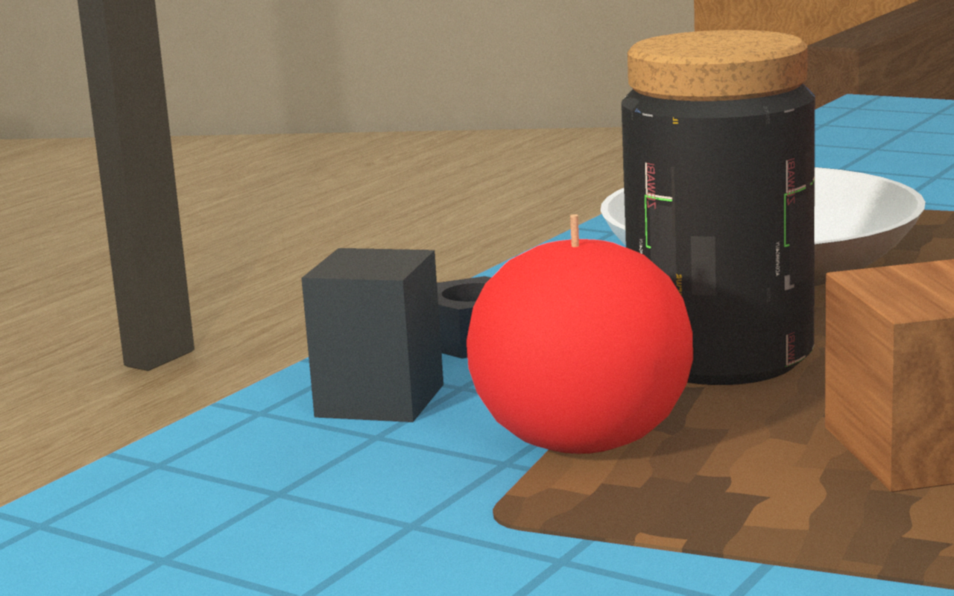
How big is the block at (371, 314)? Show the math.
Physical size ≈ 6.3 cm
Edge pixels: (367, 249), (378, 420)
Apparent size = √((378 − 367)² + (420 − 249)²) = 171 px
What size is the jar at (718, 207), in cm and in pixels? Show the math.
Physical size ≈ 12.9 cm
Edge pixels: (718, 30), (718, 384)
Apparent size = 384 − 30 = 354 px
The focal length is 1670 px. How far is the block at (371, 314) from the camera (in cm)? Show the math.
Distance = focal length × physical size ÷ apparent size = 1670 × 6.3 ÷ 171 = 61.5 cm
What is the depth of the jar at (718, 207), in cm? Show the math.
Distance = focal length × physical size ÷ apparent size = 1670 × 12.9 ÷ 354 = 60.9 cm
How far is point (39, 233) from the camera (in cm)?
348.1
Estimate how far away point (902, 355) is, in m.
0.496
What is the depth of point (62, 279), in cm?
313.7
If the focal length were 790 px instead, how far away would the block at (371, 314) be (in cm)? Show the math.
Distance = focal length × physical size ÷ apparent size = 790 × 6.3 ÷ 171 = 29.1 cm
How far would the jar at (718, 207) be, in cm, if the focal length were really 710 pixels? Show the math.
Distance = focal length × physical size ÷ apparent size = 710 × 12.9 ÷ 354 = 25.9 cm
